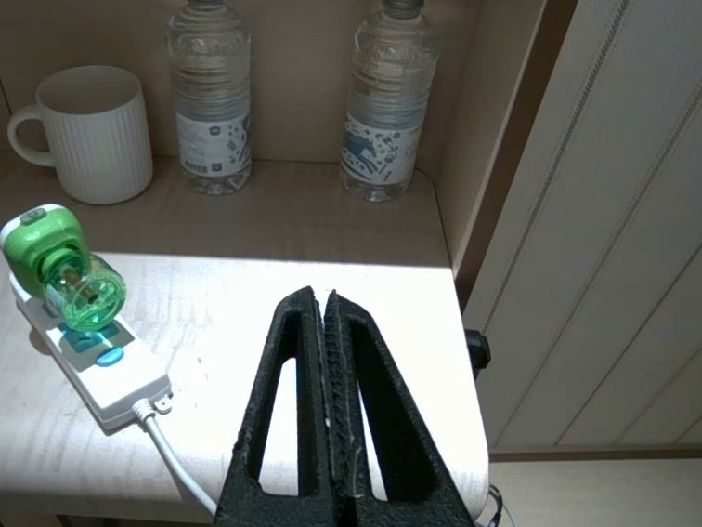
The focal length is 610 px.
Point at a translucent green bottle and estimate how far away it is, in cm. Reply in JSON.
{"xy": [58, 270], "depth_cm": 40.7}
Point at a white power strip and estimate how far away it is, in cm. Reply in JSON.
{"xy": [116, 373], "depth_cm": 42.7}
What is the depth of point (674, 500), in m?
1.135
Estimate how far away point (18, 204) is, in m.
0.590
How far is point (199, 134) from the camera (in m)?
0.554
